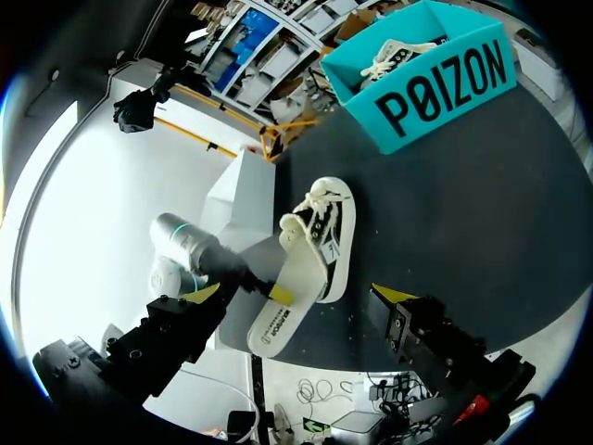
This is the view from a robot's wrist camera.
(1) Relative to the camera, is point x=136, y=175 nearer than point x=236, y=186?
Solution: no
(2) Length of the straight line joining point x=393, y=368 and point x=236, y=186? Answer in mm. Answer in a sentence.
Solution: The straight-line distance between point x=393, y=368 and point x=236, y=186 is 580 millimetres.
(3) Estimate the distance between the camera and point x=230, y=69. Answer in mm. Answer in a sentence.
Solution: In camera coordinates, point x=230, y=69 has a depth of 1632 millimetres.
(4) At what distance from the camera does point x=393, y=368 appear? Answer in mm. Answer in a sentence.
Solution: The camera depth at point x=393, y=368 is 216 millimetres.
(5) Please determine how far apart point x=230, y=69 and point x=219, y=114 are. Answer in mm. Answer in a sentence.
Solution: As the crow flies, point x=230, y=69 to point x=219, y=114 is 568 millimetres.
